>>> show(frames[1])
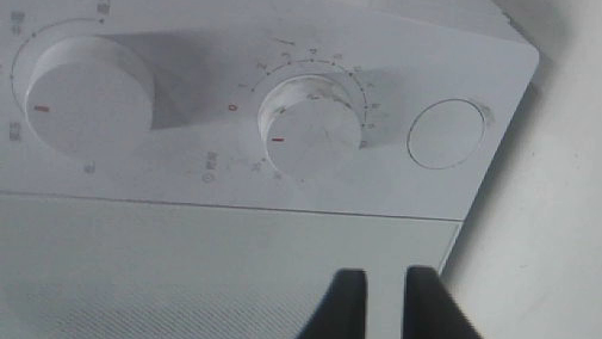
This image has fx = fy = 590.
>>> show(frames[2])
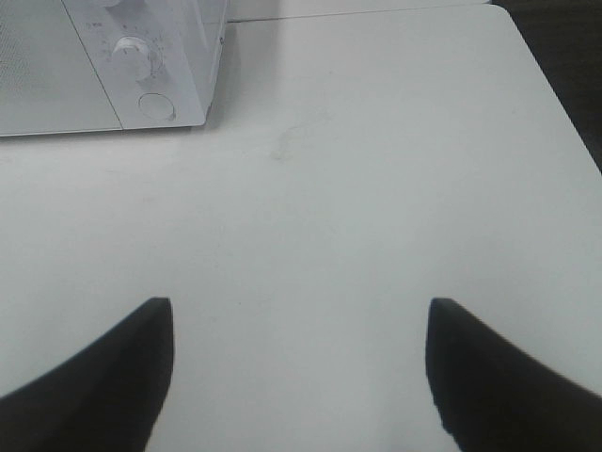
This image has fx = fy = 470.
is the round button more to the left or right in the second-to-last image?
Right
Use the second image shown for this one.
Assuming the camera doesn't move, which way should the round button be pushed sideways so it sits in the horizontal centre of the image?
Right
